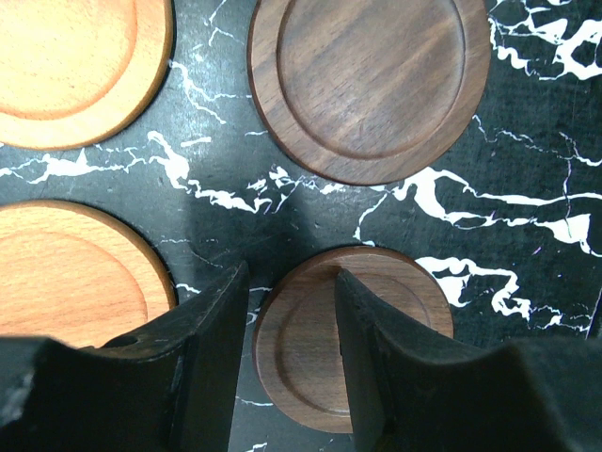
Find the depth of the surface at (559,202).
~16.1 cm
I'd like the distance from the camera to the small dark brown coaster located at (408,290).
~15.4 cm
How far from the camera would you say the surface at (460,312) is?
~17.0 cm
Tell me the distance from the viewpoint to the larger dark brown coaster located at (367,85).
~13.4 cm
